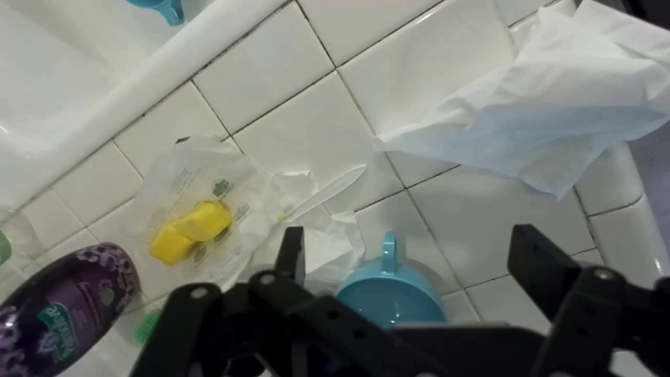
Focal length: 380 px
Q: Does the blue cup at [389, 299] sit beyond the 6 inches mark from the camera?
A: yes
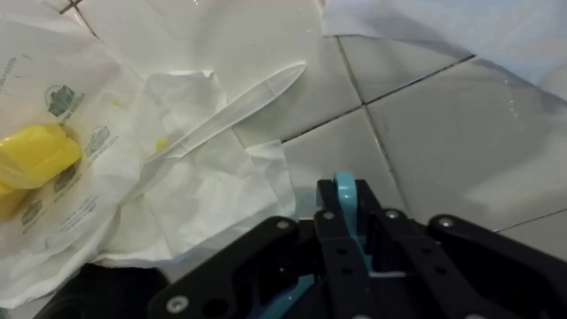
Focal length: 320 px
Q: Does pixel [283, 81] sit beyond the 16 inches mark from the camera?
A: no
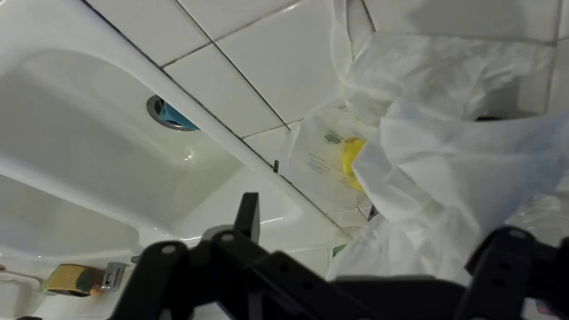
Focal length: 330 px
Q: Does pixel [437, 304] sit beyond the 2 inches mark from the camera?
A: yes
